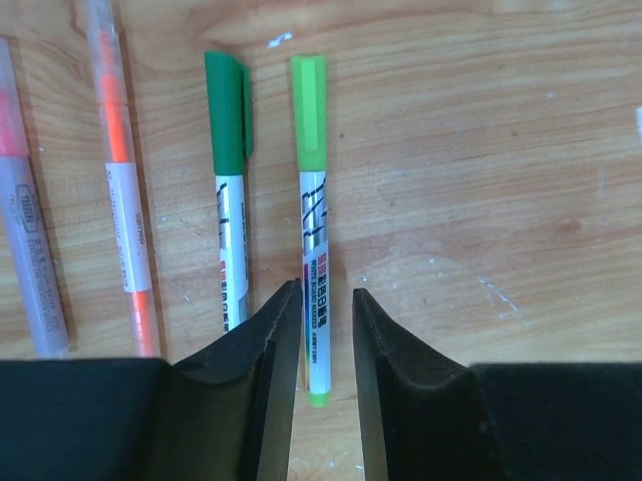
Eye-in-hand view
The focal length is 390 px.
Operator: How far is the dark-green pen @ (229, 191) beyond where the jaws currently end, along the gripper axis? Answer in a sentence.
Robot: The forward offset of the dark-green pen @ (229, 191) from the gripper's fingertips along the tool axis is 2.4cm.
Operator: Quick check: fingertips to the light-green pen @ (313, 200), along the approach axis, how far? Answer in a sentence.
Robot: To be level with the light-green pen @ (313, 200), the gripper must still advance 2.7cm.
Operator: lateral delta fingertips to the light-green pen @ (313, 200)
Answer in a sentence.
Robot: Lining my fingers up with the light-green pen @ (313, 200) takes a sideways move of 0.5cm to the left.
Operator: How far forward must the end effector still travel before its fingertips draw even with the pink pen @ (25, 242)? Answer in a sentence.
Robot: The fingertips would draw even with the pink pen @ (25, 242) after a forward move of 0.7cm.
Operator: Where does the pink pen @ (25, 242) sit laterally compared with the fingertips? Answer in a sentence.
Robot: With respect to the gripper tips, the lateral displacement of the pink pen @ (25, 242) is 10.9cm to the left.
Operator: Looking at the image, does the dark-green pen @ (229, 191) sit to the right of the end effector? Answer yes or no.
Robot: No.
